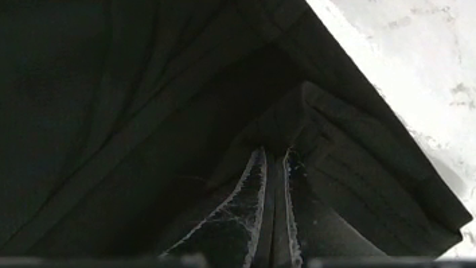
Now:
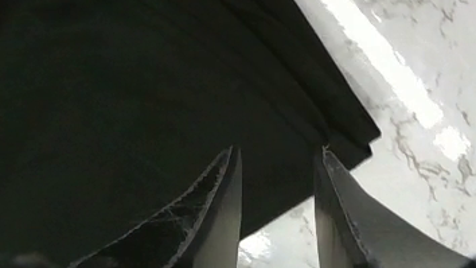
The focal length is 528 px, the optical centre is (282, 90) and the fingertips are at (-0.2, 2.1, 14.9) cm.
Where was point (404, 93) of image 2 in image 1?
out of view
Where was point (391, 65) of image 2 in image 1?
out of view
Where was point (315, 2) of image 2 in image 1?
[452, 130]
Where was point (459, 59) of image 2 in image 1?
out of view
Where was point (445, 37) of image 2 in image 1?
out of view
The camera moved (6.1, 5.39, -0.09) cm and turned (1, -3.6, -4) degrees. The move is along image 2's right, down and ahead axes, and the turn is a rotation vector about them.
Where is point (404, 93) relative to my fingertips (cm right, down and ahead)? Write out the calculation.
In image 1: out of view, so can't triangulate
Estimated depth ≈ 20.0 cm
Right of the camera = (x − centre x) × depth / focal length = (404 − 282) × 20.0 / 528 = 4.6 cm
Down from the camera = (y − centre y) × depth / focal length = (93 − 90) × 20.0 / 528 = 0.1 cm
Offset = (right, down, depth) − fingertips = (4.6, 0.1, 20.0) − (-0.2, 2.1, 14.9) = (4.8, -2.0, 5.1) cm
Between the fingers? no
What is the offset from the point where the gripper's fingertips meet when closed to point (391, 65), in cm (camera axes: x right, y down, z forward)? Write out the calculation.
In image 1: out of view, so can't triangulate
Estimated depth ≈ 19.6 cm
Right of the camera = (x − centre x) × depth / focal length = (391 − 282) × 19.6 / 528 = 4.0 cm
Down from the camera = (y − centre y) × depth / focal length = (65 − 90) × 19.6 / 528 = -0.9 cm
Offset = (right, down, depth) − fingertips = (4.0, -0.9, 19.6) − (-0.2, 2.1, 14.9) = (4.2, -3.0, 4.7) cm
Between the fingers? no
